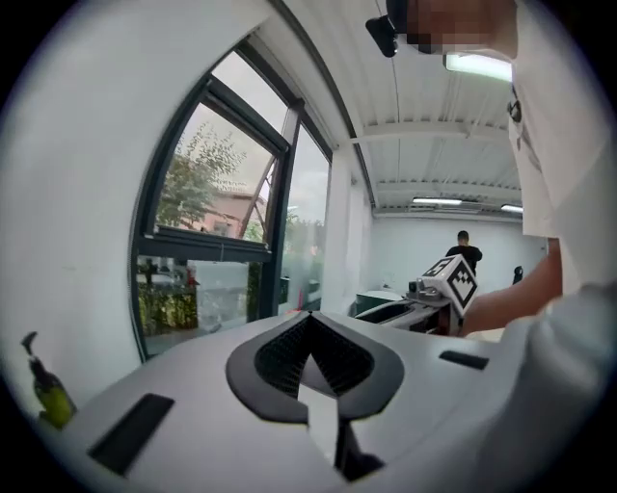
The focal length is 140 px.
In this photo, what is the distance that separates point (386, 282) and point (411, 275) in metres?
0.760

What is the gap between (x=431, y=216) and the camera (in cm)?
349.1

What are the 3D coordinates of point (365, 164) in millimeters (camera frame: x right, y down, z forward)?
(984, -1377, 2247)

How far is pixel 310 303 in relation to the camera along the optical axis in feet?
6.150

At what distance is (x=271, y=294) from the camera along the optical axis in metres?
0.942

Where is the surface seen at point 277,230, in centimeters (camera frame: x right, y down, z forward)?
(-21.7, -8.7, 97.0)

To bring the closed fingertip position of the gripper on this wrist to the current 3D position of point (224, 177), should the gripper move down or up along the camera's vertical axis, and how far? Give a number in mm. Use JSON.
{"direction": "up", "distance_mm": 423}

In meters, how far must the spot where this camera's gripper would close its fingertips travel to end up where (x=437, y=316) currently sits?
0.169

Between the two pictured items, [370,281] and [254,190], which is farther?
[370,281]

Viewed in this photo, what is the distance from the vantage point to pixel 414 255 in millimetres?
3679

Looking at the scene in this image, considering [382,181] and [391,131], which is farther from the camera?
[382,181]

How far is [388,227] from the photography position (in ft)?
13.404

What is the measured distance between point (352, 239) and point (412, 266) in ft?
8.465

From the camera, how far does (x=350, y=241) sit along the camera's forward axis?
100.20 inches

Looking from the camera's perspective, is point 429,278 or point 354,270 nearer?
point 429,278

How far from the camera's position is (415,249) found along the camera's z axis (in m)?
3.674

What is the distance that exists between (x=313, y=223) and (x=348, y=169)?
836mm

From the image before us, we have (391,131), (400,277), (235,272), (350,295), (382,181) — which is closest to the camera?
(235,272)

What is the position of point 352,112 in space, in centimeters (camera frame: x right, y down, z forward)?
(48.9, -148.9, 127.5)

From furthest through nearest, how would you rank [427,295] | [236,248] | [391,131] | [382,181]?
[382,181]
[391,131]
[236,248]
[427,295]

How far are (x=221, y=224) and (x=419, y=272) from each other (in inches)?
185.50

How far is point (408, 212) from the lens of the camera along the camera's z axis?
150.17 inches

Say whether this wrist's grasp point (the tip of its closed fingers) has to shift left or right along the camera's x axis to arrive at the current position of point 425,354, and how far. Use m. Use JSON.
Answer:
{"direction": "right", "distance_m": 0.042}

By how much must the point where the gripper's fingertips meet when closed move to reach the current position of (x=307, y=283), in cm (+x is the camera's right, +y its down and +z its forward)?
(-3.4, 45.1, 166.5)

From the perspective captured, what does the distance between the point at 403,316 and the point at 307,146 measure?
1875 mm

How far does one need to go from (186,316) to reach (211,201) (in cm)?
64.4

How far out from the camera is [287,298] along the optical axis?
4.739 ft
